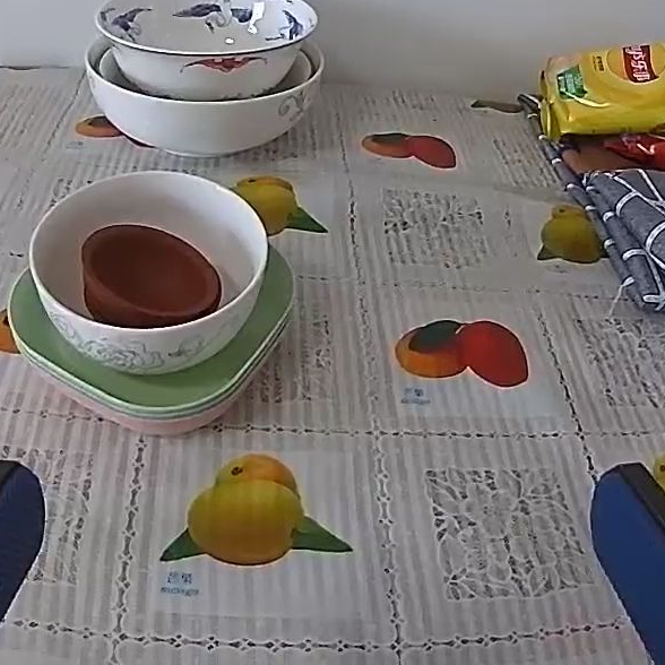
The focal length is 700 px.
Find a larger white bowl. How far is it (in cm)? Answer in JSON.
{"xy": [206, 123], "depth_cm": 49.3}
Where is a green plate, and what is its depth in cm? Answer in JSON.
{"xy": [268, 327], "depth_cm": 36.2}
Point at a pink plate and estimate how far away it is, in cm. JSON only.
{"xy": [172, 425], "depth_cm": 33.0}
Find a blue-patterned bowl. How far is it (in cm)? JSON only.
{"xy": [206, 33], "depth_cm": 60.8}
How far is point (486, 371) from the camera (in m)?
0.413
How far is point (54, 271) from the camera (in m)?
0.337
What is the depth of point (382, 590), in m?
0.298
